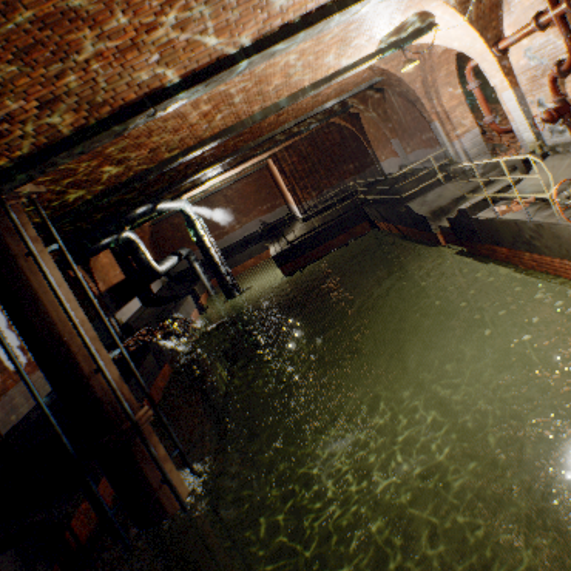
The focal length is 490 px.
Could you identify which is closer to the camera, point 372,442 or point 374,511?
point 374,511

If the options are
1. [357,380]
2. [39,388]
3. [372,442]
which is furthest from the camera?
[357,380]

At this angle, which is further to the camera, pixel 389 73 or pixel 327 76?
pixel 389 73

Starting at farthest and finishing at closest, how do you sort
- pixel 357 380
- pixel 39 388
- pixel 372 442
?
pixel 357 380
pixel 372 442
pixel 39 388

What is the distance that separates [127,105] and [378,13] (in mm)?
5482

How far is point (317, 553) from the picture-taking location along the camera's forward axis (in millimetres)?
12467

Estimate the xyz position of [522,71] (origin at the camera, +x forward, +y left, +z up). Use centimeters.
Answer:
(1027, -532, 479)

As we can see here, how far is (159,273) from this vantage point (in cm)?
2125

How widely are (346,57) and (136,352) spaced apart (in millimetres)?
11436

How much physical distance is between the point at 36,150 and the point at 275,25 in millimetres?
3093

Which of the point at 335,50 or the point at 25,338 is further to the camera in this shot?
the point at 335,50

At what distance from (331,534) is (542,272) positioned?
8002mm

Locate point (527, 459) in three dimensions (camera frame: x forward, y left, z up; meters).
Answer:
(11.20, -5.35, -3.75)

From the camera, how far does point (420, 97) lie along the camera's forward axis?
50.2ft

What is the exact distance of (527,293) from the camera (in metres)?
11.0

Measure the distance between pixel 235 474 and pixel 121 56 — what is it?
14638 mm

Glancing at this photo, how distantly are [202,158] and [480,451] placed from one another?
10941mm

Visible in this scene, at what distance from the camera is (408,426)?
15302mm

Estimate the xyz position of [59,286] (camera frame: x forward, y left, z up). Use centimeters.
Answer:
(836, 368, 4)

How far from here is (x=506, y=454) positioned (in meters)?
11.7

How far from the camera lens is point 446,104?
48.7 ft

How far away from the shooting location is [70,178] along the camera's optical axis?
918 cm

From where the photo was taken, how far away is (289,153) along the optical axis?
2511 centimetres
